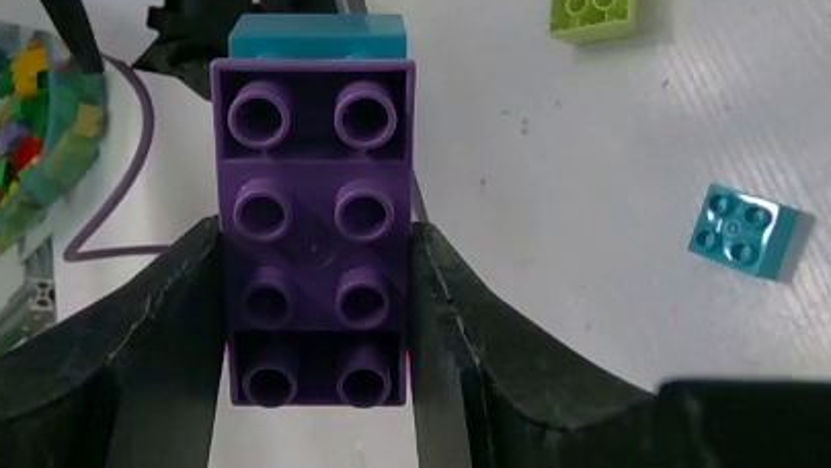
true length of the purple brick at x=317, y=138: 60 mm
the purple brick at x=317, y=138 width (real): 31 mm
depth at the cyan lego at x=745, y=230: 332 mm
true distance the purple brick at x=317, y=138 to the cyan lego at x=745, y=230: 265 mm
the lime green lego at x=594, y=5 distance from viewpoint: 407 mm
